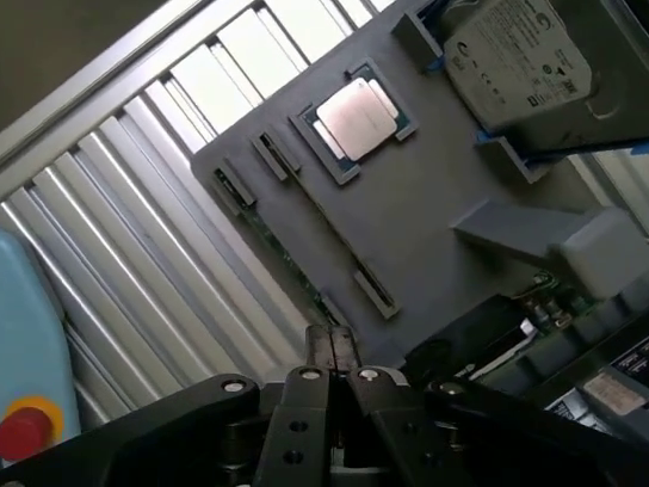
What's the minimum gripper opening that fits around the square processor chip at pixel (358, 117)? No need to be exact. 0.05 metres
I need to know which of the ram at pixel (290, 260) and the hard drive at pixel (530, 47) is farther from the camera. the ram
What is the distance between the camera and the parts holder at pixel (446, 201)? No need to be exact. 0.32 metres
